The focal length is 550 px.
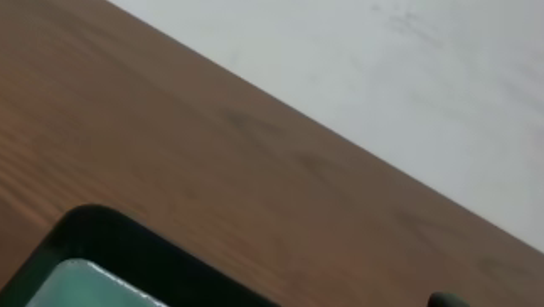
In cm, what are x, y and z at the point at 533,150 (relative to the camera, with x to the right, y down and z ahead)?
(27.7, -0.4, 62.4)

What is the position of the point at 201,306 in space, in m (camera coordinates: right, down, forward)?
(-0.039, 0.083, 0.301)

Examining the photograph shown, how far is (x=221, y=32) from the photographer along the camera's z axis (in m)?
0.60

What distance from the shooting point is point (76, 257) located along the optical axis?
0.29 m

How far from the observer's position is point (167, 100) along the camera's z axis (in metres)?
0.49

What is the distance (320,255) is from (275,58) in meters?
0.25

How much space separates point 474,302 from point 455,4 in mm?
282

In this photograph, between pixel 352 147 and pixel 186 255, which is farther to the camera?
pixel 352 147

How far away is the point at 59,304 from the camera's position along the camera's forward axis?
0.27 meters

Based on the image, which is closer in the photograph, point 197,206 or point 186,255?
point 186,255

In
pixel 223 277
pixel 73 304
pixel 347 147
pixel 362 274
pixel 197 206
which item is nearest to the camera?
pixel 73 304

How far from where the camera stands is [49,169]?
0.35 m

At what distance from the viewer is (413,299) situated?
45.9 centimetres

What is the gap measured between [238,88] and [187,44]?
0.08 m

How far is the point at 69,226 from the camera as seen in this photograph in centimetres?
28.0

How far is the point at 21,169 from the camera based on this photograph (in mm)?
333

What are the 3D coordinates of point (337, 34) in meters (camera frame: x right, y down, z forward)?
(0.068, -0.126, 0.586)

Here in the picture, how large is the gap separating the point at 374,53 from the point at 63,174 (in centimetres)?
36.5

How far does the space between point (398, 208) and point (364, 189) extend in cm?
3.9

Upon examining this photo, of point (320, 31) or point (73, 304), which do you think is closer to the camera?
point (73, 304)

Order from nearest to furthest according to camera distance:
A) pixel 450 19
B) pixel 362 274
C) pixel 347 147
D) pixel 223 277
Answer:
pixel 223 277
pixel 362 274
pixel 450 19
pixel 347 147

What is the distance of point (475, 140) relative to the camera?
2.049 ft

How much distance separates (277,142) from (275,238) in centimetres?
14.4
